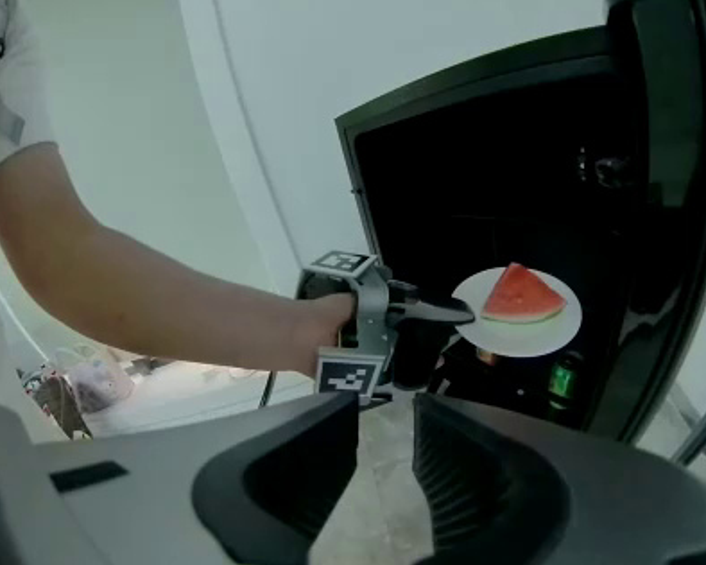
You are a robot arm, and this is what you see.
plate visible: yes
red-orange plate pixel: no red-orange plate visible
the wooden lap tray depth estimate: no wooden lap tray visible
